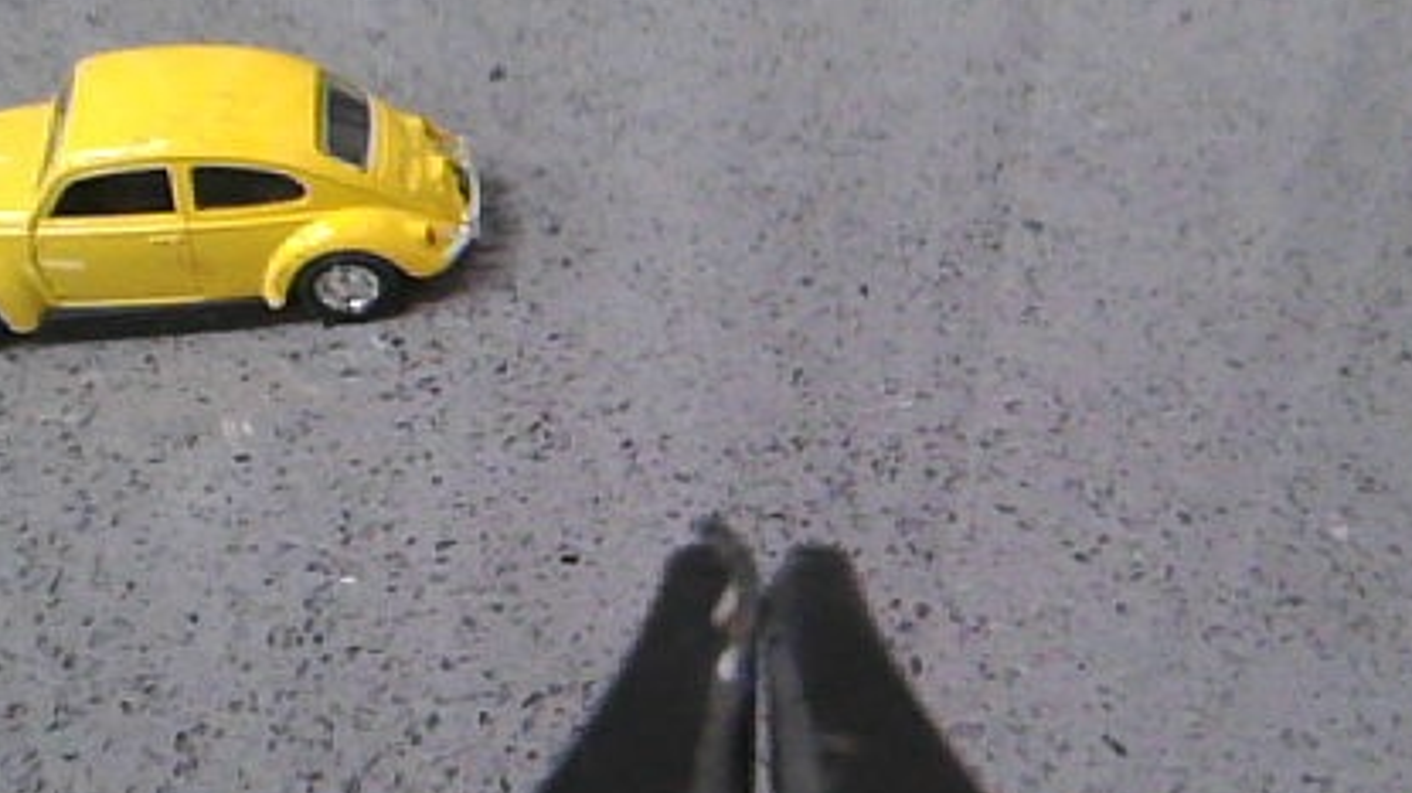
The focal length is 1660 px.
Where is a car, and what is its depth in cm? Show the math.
Location: (192, 175)
Opposite edges: (145, 50), (166, 304)
Span in pixels = √((166 - 145)² + (304 - 50)²) = 255 px
Physical span ≈ 4.8 cm
Depth = focal length × physical span / span in pixels = 1660 × 4.8 / 255 = 31.2 cm
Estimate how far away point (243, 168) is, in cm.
29.6
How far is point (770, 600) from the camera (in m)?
0.104
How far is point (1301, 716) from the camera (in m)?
0.258
